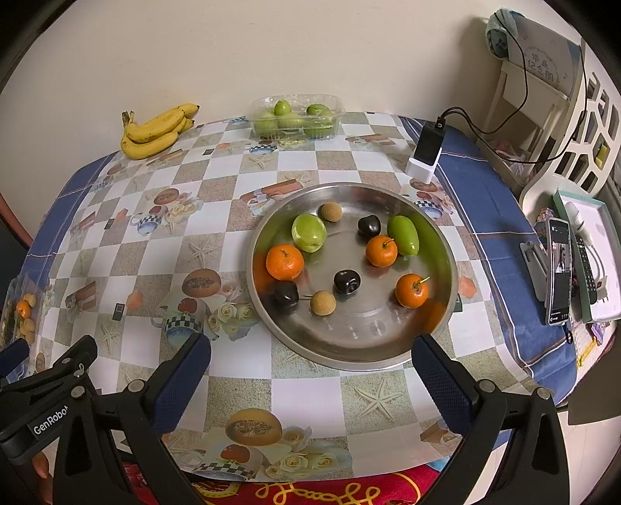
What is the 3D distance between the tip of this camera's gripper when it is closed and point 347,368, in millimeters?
85

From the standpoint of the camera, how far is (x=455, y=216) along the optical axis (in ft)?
1.053

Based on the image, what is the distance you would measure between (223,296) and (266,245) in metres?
0.077

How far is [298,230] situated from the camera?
0.272 meters

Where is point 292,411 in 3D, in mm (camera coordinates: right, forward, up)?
(-16, 195, -135)

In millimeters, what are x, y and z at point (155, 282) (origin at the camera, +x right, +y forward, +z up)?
(-205, 270, -20)

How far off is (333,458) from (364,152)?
46.2cm

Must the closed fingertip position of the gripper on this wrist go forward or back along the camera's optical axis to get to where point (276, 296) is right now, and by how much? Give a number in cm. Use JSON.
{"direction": "forward", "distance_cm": 11.3}

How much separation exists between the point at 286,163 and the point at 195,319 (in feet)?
0.946

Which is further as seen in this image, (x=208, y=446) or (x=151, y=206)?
(x=151, y=206)

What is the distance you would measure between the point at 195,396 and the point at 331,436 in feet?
0.462

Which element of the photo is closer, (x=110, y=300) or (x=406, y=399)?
(x=406, y=399)

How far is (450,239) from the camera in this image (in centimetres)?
29.8

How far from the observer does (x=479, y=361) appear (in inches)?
8.28

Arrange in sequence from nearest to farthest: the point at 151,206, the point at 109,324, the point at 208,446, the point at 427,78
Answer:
the point at 208,446 < the point at 109,324 < the point at 151,206 < the point at 427,78

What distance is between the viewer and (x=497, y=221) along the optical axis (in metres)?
0.321

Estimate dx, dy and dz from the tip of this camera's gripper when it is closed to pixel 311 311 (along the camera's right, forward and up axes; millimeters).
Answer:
(1, 122, -10)

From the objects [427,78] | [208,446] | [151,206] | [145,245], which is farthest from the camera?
[427,78]

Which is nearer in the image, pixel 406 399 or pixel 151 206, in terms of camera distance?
pixel 406 399

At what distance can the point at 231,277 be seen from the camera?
27.4 centimetres

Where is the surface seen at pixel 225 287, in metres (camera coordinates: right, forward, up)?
(-0.098, 0.267, -0.024)

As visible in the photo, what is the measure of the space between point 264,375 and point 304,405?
0.049 metres

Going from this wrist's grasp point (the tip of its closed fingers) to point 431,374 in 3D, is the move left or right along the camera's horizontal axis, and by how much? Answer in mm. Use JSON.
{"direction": "right", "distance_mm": 49}

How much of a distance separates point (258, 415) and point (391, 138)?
531 millimetres

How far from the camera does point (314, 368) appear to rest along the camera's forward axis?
8.69 inches

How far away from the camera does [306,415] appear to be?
0.192 m

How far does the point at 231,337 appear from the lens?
9.31 inches
